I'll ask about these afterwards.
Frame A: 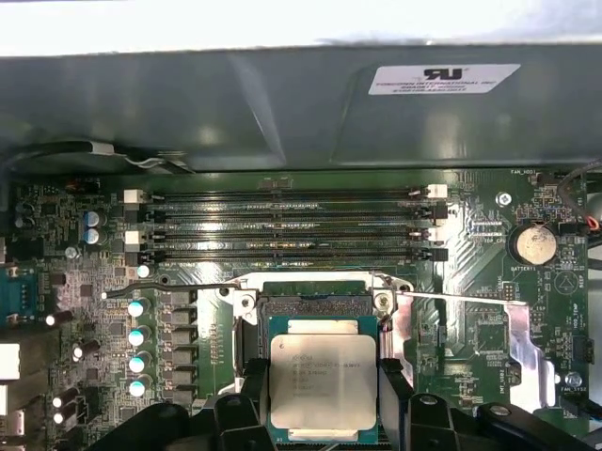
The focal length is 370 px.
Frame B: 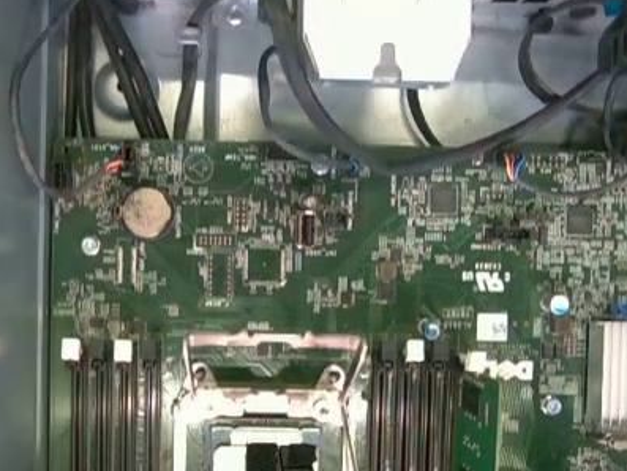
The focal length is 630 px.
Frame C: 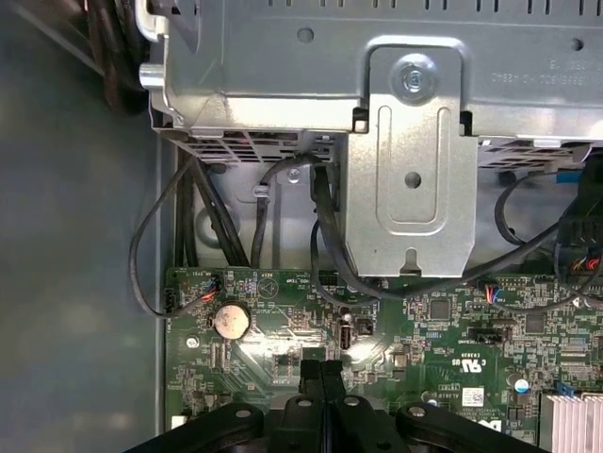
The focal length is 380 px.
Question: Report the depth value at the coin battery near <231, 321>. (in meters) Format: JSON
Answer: {"result_m": 0.215}

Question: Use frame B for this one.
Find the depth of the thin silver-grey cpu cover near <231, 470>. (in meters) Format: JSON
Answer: {"result_m": 0.253}

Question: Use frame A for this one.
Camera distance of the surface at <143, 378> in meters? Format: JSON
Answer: {"result_m": 0.194}

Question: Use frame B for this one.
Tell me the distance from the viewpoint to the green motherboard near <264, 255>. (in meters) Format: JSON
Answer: {"result_m": 0.260}

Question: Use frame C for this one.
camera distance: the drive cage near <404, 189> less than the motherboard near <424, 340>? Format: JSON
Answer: {"result": true}

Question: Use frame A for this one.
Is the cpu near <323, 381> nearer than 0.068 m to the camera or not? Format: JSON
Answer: {"result": false}

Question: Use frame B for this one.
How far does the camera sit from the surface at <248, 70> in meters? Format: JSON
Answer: {"result_m": 0.270}

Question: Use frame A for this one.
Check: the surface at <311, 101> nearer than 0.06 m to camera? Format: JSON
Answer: {"result": false}

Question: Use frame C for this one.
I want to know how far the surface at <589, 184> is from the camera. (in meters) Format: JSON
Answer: {"result_m": 0.167}

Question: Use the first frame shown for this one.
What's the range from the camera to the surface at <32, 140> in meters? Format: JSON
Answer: {"result_m": 0.135}

